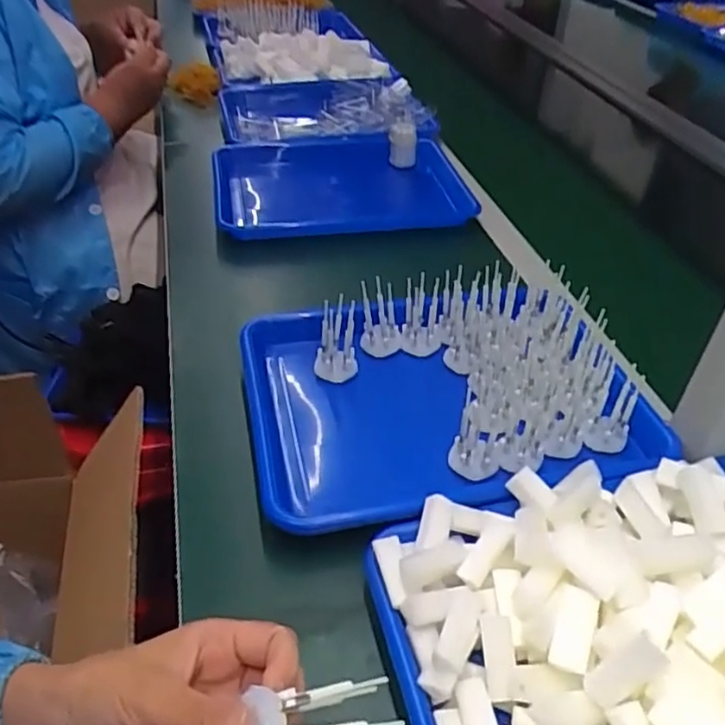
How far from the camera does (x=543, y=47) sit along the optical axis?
1.547 meters

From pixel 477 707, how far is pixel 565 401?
0.280m

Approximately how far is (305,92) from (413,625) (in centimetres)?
101.5

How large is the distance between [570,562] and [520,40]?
1.526m

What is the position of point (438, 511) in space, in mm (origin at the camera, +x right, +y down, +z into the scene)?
(53, 103, 449)

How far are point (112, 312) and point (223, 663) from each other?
807mm

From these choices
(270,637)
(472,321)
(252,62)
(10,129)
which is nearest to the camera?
(270,637)

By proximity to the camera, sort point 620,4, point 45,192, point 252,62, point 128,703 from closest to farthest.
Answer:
point 128,703 → point 45,192 → point 252,62 → point 620,4

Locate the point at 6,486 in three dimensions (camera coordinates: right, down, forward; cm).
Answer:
(-40.7, 14.2, 74.5)

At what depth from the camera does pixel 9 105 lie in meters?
0.935

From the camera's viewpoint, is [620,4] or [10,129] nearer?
[10,129]

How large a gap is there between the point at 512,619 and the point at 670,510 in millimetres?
156

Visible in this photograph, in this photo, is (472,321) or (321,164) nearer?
(472,321)

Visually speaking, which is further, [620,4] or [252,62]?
[620,4]

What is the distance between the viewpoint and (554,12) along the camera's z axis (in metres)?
2.289

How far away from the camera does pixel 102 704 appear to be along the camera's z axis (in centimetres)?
29.1

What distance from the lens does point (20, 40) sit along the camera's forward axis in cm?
99.3

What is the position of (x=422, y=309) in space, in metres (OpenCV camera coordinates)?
(0.058, -0.051, 0.629)

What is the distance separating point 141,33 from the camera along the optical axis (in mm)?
1197

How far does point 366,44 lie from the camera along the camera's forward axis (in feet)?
4.372

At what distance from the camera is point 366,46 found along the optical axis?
1.330m

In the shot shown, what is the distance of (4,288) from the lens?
105.1 centimetres

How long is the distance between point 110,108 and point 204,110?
0.158 meters
